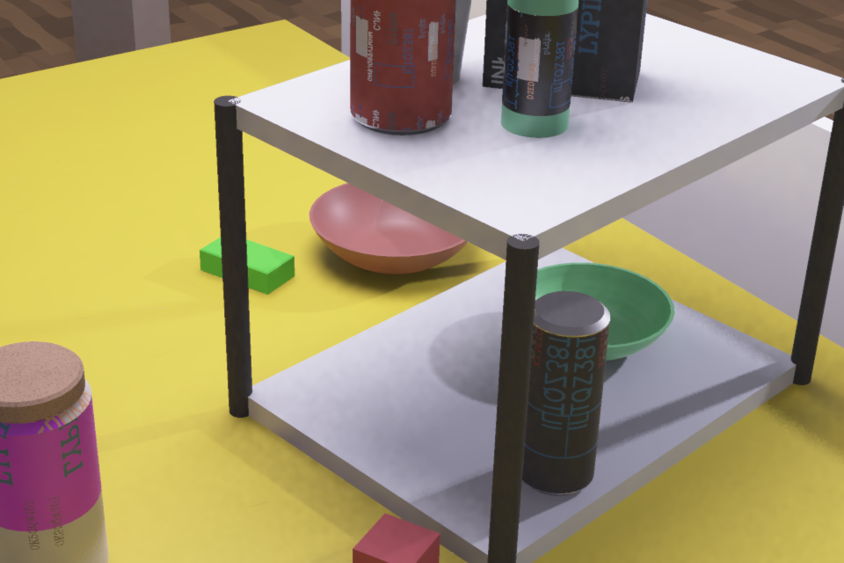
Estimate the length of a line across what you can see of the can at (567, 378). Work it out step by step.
Actual size ≈ 13.9 cm
Endpoints: (559, 494), (574, 291)
Size in pixels = √((574 - 559)² + (494 - 291)²) = 204 px
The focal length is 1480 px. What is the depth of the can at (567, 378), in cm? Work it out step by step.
Depth = focal length × actual size / size in pixels = 1480 × 13.9 / 204 = 100.8 cm
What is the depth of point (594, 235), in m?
1.36
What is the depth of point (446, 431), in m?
1.06
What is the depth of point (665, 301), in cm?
116.9
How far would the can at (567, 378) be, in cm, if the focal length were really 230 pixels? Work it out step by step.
Depth = focal length × actual size / size in pixels = 230 × 13.9 / 204 = 15.7 cm
